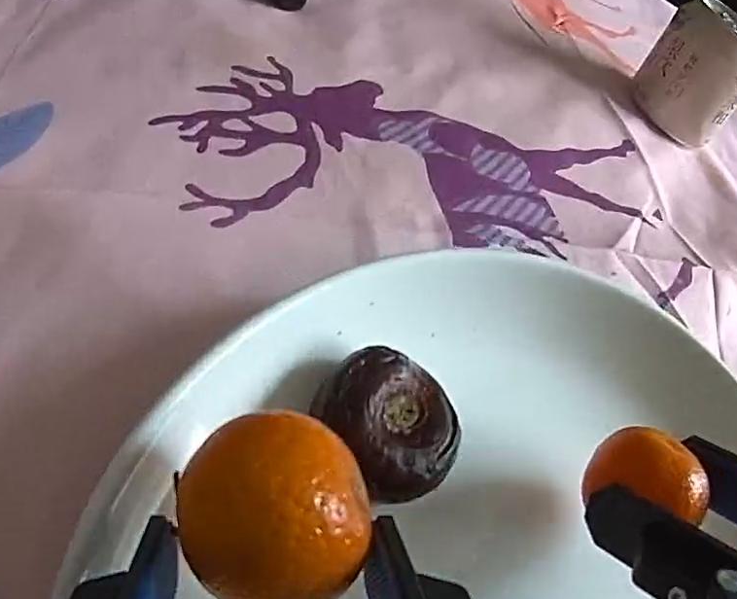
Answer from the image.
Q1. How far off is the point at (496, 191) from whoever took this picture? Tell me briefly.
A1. The point at (496, 191) appears at a camera distance of 9.7 in.

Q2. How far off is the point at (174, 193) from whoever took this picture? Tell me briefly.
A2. The point at (174, 193) appears at a camera distance of 7.8 in.

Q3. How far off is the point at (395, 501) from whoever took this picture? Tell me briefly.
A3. The point at (395, 501) appears at a camera distance of 5.8 in.

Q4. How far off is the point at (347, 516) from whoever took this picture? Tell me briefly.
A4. The point at (347, 516) appears at a camera distance of 4.0 in.

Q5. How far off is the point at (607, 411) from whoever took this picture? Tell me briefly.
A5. The point at (607, 411) appears at a camera distance of 7.5 in.

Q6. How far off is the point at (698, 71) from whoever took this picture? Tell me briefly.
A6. The point at (698, 71) appears at a camera distance of 11.8 in.

